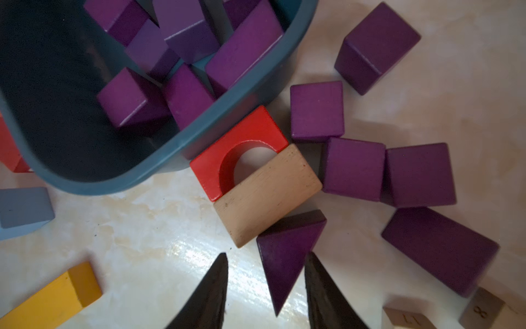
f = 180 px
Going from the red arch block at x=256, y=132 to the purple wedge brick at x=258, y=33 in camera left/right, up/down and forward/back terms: 1 millimetre to the right, 61 millimetres up and 9 millimetres forward.
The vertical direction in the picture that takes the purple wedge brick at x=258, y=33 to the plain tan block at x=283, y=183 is down.
